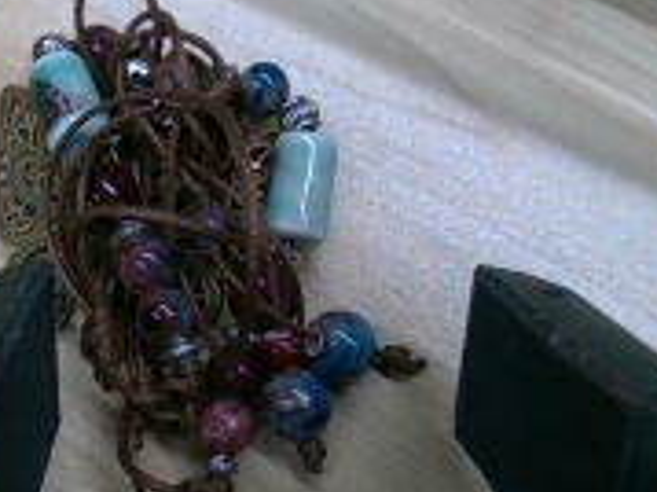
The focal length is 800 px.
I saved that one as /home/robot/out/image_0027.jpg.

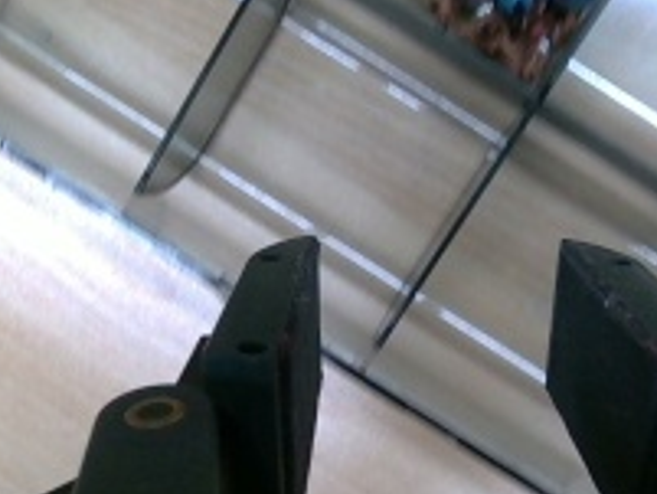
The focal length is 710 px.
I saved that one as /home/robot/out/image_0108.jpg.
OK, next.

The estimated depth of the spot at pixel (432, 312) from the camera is 17.0 centimetres.
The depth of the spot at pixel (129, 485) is 6.1 centimetres.
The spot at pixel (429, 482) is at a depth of 17.4 centimetres.
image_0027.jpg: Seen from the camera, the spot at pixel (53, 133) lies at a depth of 10.9 centimetres.
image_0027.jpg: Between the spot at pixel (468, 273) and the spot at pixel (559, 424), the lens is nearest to the spot at pixel (559, 424).
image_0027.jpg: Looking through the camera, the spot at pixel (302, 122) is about 11.7 centimetres away.
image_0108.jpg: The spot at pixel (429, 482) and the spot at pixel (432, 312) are 4.3 centimetres apart.
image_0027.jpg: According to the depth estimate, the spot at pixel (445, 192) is 12.6 centimetres from the camera.
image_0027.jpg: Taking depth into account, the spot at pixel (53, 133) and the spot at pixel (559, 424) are 7.5 centimetres apart.
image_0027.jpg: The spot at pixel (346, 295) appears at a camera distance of 12.0 centimetres.
